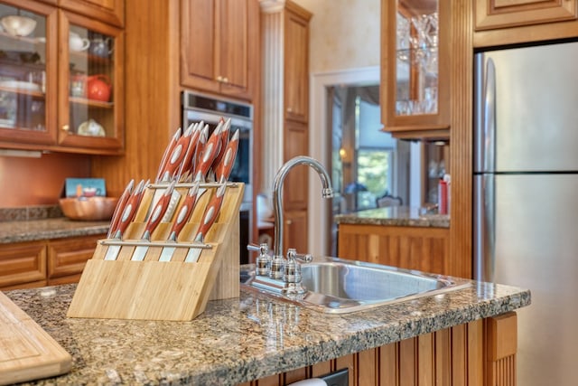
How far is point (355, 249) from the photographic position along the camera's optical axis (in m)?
2.62

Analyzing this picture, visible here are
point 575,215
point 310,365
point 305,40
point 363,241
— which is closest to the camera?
point 310,365

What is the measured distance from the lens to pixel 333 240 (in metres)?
4.77

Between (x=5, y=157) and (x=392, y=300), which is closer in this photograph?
(x=392, y=300)

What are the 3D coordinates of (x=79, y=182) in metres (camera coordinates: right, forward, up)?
(-1.25, 3.04, 0.06)

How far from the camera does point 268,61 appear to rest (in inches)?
173

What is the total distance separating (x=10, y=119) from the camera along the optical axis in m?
2.53

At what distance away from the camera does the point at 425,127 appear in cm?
250

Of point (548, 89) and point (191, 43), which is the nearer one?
point (548, 89)

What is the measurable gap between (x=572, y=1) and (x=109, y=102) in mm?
2400

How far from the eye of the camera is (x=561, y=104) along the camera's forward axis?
207cm

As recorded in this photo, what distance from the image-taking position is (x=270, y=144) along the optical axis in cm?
441

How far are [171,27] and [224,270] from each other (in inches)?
86.1

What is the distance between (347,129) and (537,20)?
288cm

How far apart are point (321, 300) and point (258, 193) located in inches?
134

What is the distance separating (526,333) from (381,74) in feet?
4.62

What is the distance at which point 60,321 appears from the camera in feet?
2.96

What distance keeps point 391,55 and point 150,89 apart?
1379 millimetres

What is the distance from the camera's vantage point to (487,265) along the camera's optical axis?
2199mm

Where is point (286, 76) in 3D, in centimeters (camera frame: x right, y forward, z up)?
(-2, 439, 100)

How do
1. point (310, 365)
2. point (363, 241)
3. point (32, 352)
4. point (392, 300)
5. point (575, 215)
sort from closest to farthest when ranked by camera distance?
point (32, 352), point (310, 365), point (392, 300), point (575, 215), point (363, 241)

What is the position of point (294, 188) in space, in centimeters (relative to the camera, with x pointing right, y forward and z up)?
(5, 451, 4)

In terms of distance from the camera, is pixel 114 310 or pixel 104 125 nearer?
pixel 114 310
